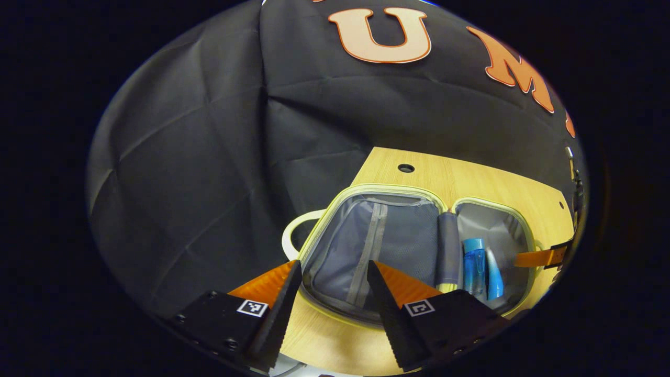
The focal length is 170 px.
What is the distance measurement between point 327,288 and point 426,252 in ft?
0.59

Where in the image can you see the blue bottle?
[473,262]

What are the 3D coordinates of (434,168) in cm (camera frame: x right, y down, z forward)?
(36.2, -9.2, 52.5)

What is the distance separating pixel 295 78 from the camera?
49.4 cm

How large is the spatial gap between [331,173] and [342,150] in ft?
0.42

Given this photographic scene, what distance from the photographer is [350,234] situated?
0.31m

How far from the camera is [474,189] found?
1.353ft

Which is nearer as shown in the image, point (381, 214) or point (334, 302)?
point (334, 302)

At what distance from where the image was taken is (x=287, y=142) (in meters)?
0.66

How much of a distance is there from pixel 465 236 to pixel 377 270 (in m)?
0.31

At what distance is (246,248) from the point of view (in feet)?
1.95

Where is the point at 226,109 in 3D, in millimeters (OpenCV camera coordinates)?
(-372, -322, 425)

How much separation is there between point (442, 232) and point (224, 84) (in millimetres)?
781

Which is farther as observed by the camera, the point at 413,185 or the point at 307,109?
the point at 307,109

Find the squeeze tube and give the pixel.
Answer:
(493, 277)

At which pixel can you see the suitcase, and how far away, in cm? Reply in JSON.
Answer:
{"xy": [377, 190], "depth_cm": 36.0}

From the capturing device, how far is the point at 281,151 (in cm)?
67.2

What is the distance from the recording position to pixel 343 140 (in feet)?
2.23

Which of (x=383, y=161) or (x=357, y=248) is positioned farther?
(x=383, y=161)

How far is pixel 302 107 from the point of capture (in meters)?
0.58
